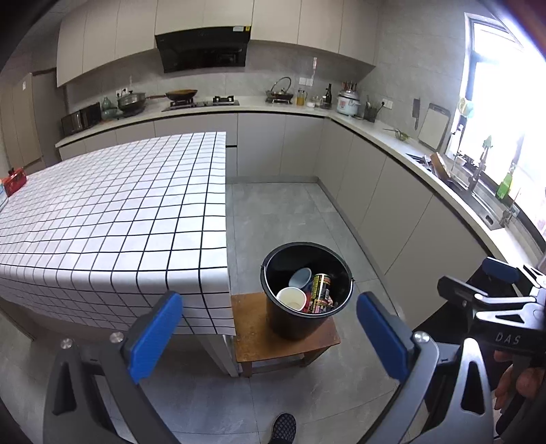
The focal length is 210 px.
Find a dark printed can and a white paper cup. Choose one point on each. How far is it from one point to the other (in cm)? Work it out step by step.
Dark printed can: pixel (321, 299), depth ≈ 51.9 cm
White paper cup: pixel (290, 296), depth ≈ 48.7 cm
Difference in the image plane ≈ 8.8 cm
Depth difference = 51.9 - 48.7 = 3.2 cm
Distance = sqrt(difference in the image plane^2 + depth difference^2) = sqrt(8.8^2 + 3.2^2) = 9.4 cm
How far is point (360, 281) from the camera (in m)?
1.271
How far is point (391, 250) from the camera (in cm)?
112.6
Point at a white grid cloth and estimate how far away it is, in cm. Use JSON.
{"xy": [101, 232], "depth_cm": 28.4}
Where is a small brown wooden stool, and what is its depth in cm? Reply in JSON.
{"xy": [256, 343], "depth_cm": 57.8}
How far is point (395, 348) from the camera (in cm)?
6.3
